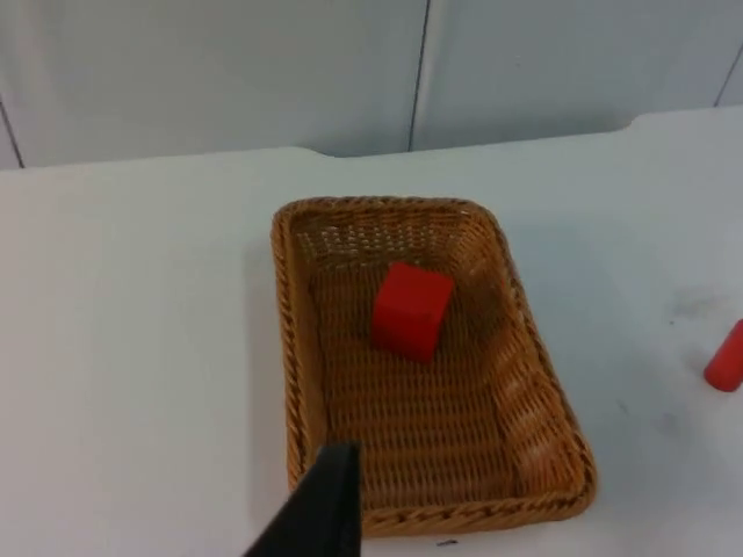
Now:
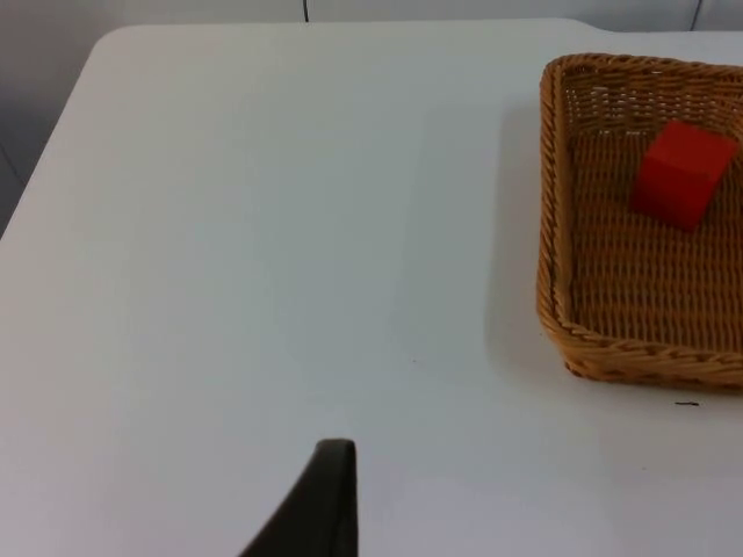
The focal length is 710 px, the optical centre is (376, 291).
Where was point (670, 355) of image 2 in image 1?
[419, 517]
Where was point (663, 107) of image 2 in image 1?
[389, 239]
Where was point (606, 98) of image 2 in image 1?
[337, 236]
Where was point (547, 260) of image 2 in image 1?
[295, 433]
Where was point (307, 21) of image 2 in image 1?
[22, 167]
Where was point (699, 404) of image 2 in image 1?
[458, 541]
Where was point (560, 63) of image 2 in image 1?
[287, 211]
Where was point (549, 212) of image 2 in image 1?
[292, 378]
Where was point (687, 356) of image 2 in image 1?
[434, 515]
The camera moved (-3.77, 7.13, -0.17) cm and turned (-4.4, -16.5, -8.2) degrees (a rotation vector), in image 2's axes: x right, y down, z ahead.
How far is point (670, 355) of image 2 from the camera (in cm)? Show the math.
Match in image 1: (419, 517)
Lens distortion: small
Corrected for the turn = (419, 517) rotated by (4.4, 16.5, 8.2) degrees = (599, 487)
Shift in y = 487 - 355 = 132 px
Pixels from centre = 487 - 291 = 196 px
Depth = (focal length * move down - pixels from centre * move ahead) / shift = (710 * 7.13 - 196 * (-0.17)) / 132 = (5062.3 - (-33.32)) / 132 = 5095.62 / 132 = 38.6 cm
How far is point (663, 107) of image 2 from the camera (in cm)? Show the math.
Match in image 1: (389, 239)
Lens distortion: small
Corrected for the turn = (389, 239) rotated by (4.4, 16.5, 8.2) degrees = (613, 197)
Shift in y = 197 - 107 = 90 px
Pixels from centre = 197 - 291 = -94 px
Depth = (focal length * move down - pixels from centre * move ahead) / shift = (710 * 7.13 - (-94) * (-0.17)) / 90 = (5062.3 - 15.98) / 90 = 5046.32 / 90 = 56.1 cm
